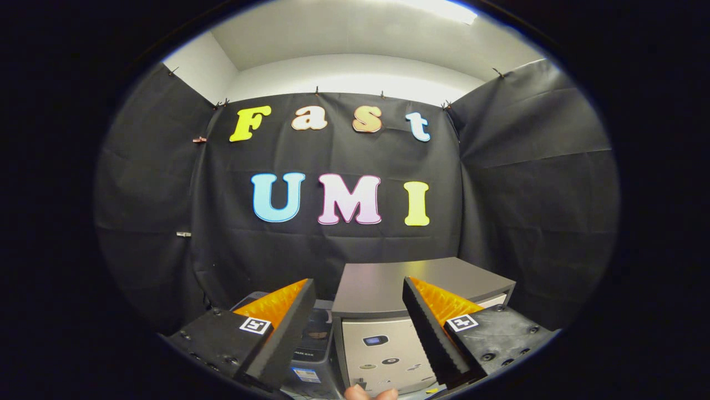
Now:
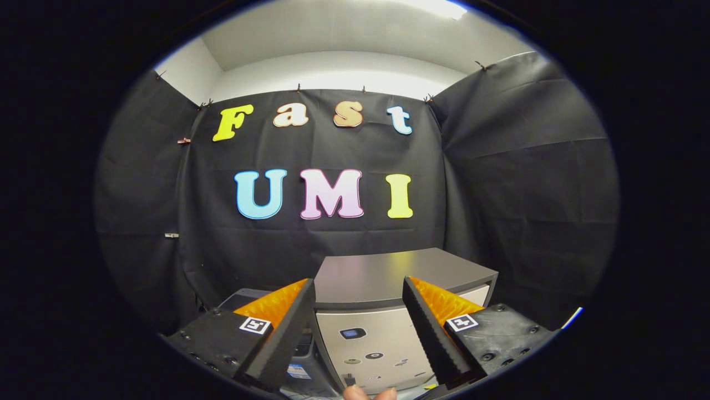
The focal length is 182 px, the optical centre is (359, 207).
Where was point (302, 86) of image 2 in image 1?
[320, 89]
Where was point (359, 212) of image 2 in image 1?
[377, 219]
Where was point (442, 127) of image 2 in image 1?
[460, 135]
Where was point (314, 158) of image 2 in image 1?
[333, 163]
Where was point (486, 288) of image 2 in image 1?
[502, 297]
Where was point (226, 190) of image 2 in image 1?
[242, 192]
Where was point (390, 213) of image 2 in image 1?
[407, 221]
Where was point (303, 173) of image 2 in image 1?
[321, 178]
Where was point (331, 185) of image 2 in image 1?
[350, 191]
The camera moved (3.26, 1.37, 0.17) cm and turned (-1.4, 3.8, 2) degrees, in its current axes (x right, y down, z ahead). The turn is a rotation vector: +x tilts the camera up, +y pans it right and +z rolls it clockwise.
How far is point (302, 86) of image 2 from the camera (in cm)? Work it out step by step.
In image 1: (320, 89)
Lens distortion: too large to triangulate
Depth by eye ≈ 101.5 cm
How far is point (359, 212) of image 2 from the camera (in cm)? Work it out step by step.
In image 1: (377, 219)
Lens distortion: small
Corrected for the turn = (377, 219) rotated by (1.4, -3.8, -2) degrees = (365, 214)
Parallax in x = 365 − 359 = 6 px, too small to triangulate
Depth by eye ≈ 101.5 cm
